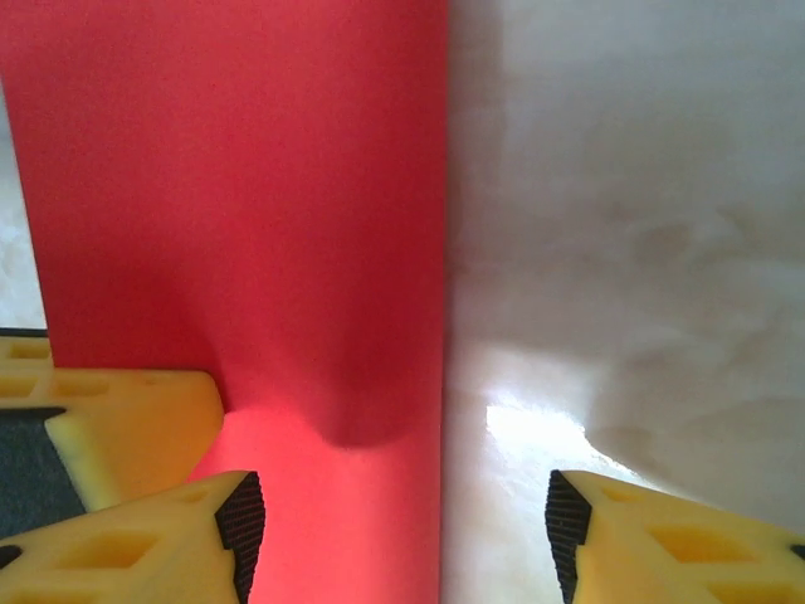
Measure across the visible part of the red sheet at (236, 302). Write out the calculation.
Real size ≈ 8.8 cm
Edges: (45, 302), (442, 302)
Size in the image = 442 - 45 = 397 px
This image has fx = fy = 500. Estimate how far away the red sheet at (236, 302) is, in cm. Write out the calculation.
Depth = focal length · real size / size in the image = 500 · 8.8 / 397 = 11.1 cm
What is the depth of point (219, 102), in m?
0.10
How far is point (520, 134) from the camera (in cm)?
9.5
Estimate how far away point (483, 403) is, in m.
0.12
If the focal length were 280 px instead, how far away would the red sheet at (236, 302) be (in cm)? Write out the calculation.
Depth = focal length · real size / size in the image = 280 · 8.8 / 397 = 6.2 cm
